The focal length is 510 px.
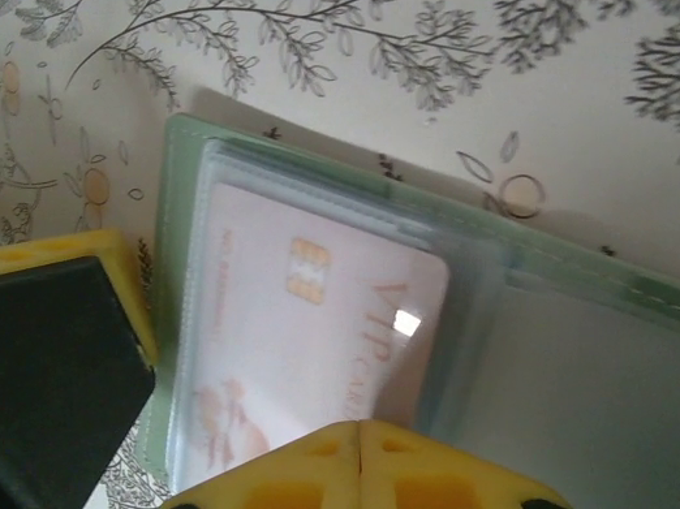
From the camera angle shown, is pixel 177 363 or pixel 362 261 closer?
pixel 362 261

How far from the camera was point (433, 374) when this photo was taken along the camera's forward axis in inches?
3.79

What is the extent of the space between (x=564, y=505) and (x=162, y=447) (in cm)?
12.7

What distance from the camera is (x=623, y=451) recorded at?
0.264ft

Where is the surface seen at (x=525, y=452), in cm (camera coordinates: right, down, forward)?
(3.3, 3.5, 8.9)

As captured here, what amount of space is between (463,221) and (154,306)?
0.094 metres

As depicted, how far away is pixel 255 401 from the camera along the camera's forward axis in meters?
0.118

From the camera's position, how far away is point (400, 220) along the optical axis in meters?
0.096

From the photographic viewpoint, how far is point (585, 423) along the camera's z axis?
0.083 meters

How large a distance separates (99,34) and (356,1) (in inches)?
3.36

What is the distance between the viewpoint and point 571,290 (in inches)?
3.21

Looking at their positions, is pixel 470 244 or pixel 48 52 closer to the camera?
pixel 470 244

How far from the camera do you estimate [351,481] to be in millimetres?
69

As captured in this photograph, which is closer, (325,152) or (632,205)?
(632,205)

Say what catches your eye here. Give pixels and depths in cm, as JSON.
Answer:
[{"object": "card holder", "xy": [611, 367], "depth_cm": 7.9}]

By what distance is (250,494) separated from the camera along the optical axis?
6.9cm

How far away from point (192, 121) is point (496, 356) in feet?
0.295

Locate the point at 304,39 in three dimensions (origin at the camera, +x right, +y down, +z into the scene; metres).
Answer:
(-0.007, -0.044, 0.105)
